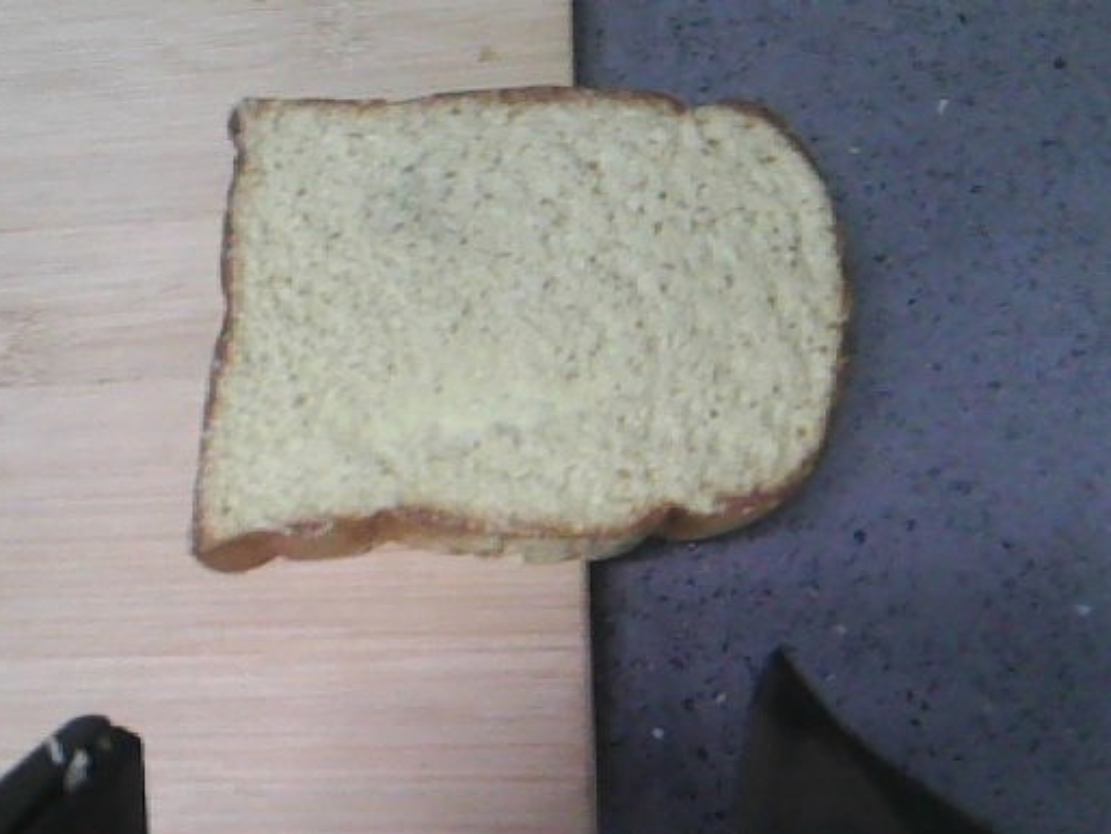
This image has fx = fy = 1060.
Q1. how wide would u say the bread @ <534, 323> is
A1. 13.8 cm or so.

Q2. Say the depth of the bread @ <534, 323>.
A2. I'd say 23.7 cm.

